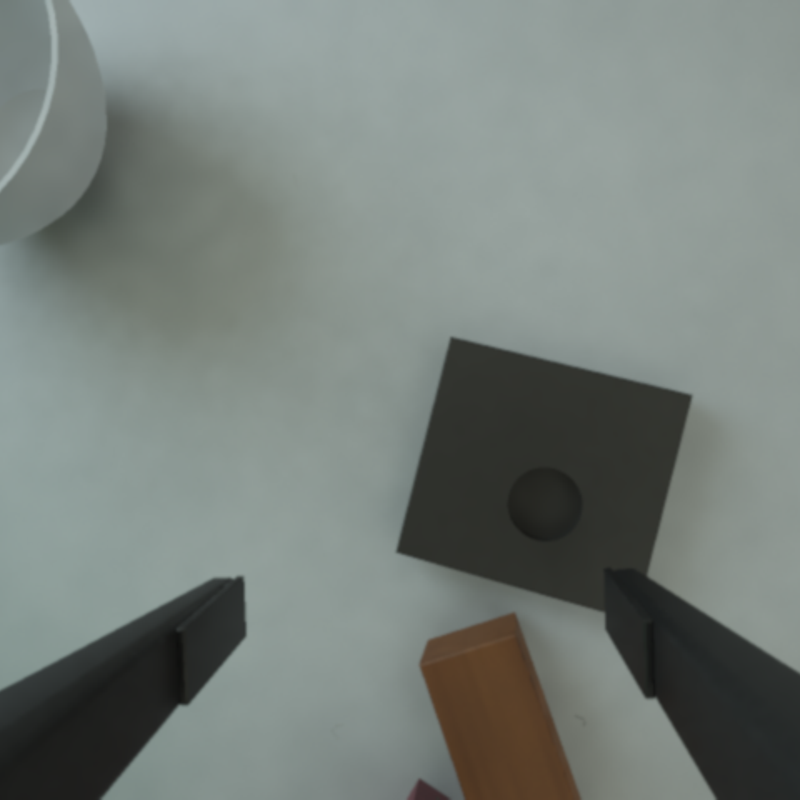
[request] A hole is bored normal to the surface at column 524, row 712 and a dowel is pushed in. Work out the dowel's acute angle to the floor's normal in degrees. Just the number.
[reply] 0
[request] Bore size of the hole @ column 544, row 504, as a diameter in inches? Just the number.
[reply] 0.8
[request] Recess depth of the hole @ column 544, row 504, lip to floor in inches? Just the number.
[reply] 0.2
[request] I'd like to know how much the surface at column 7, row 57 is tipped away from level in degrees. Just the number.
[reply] 46
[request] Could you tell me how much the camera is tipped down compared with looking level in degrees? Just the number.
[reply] 79
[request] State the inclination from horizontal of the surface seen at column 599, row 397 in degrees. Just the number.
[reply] 0
